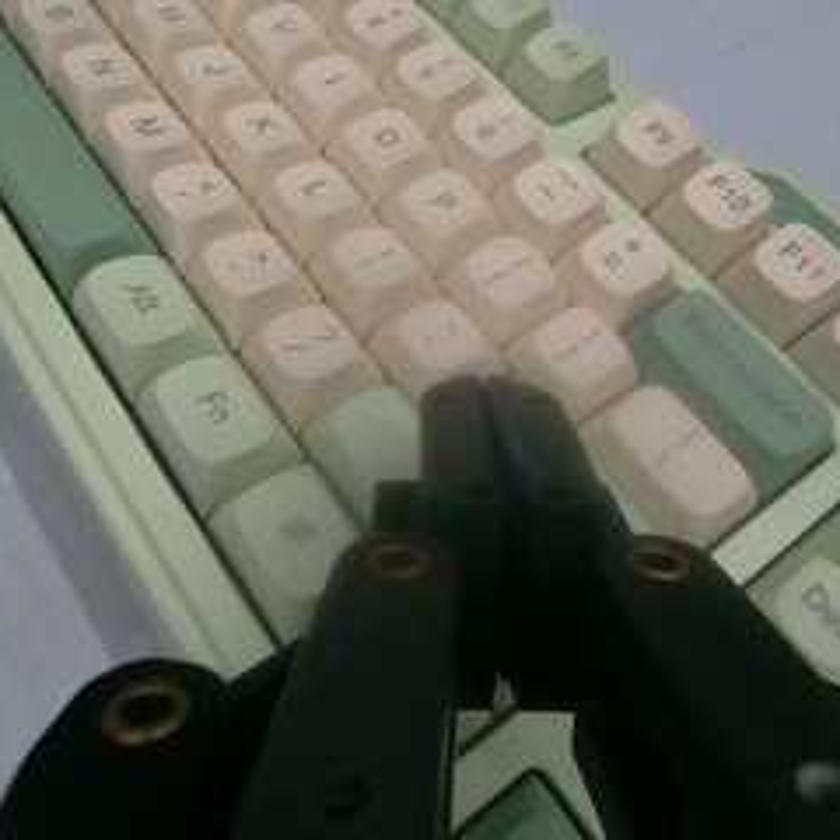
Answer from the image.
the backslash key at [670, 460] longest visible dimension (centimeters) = 2.6
